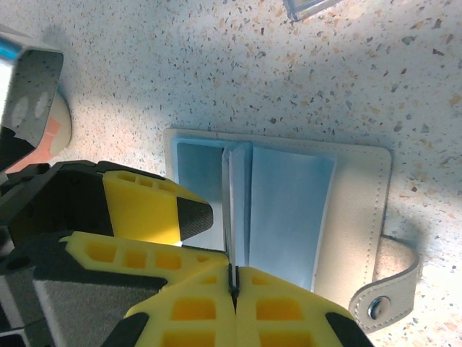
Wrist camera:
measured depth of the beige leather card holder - 138 mm.
